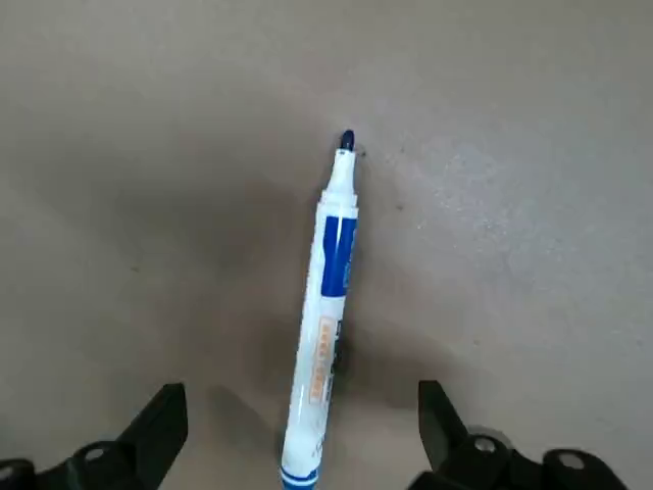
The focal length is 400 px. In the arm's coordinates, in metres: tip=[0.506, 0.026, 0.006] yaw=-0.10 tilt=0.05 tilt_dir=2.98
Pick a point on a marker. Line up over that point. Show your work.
Marker: at (327, 296)
Where the gripper would land: (306, 385)
Offset right in the image ≈ 0.009 m
Offset up in the image ≈ 0.038 m
Image right, in the arm's axes = (cos(yaw), sin(yaw)) = (cos(-0.10), sin(-0.10)) = (0.995, -0.100)
Image up, in the arm's axes = (-sin(yaw), cos(yaw)) = (0.100, 0.995)
Move = offset right × image right + offset up × image up = 0.009 × (0.995, -0.100) + 0.038 × (0.100, 0.995) = (0.013, 0.037) m
Target = tip + move = (0.506, 0.026) + (0.013, 0.037) = (0.519, 0.063) m
Length of the move = √(0.013² + 0.037²) = 0.039 m
Lined up already (within 0.02 m)? 0.039 ≥ 0.02, so no
